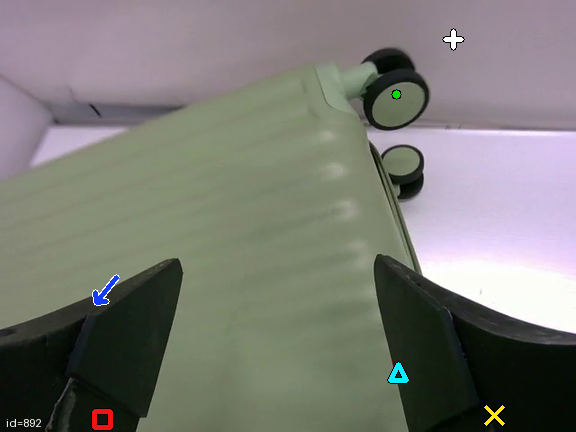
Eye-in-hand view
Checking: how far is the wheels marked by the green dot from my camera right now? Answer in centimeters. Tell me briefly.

It's about 32.9 centimetres away.

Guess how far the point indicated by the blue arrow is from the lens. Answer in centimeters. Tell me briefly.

About 9.5 centimetres.

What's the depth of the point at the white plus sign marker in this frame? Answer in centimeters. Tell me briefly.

Looks like 39.1 centimetres.

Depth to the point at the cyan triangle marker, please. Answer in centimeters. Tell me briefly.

12.0 centimetres.

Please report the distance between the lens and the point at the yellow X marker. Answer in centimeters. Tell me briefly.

It's about 6.6 centimetres away.

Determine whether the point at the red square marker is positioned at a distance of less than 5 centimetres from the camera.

no

